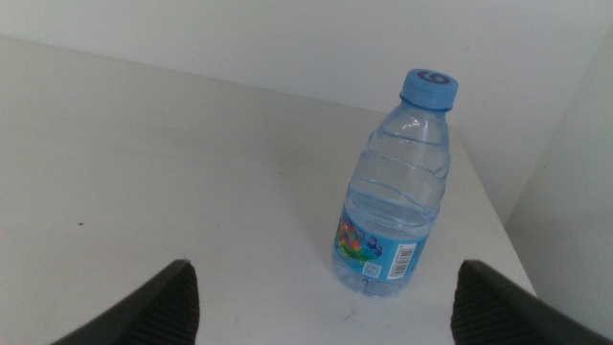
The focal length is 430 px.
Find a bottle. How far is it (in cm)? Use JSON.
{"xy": [397, 183], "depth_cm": 26.7}
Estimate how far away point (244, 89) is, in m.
0.602
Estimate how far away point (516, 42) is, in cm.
56.1
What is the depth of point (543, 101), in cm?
59.5
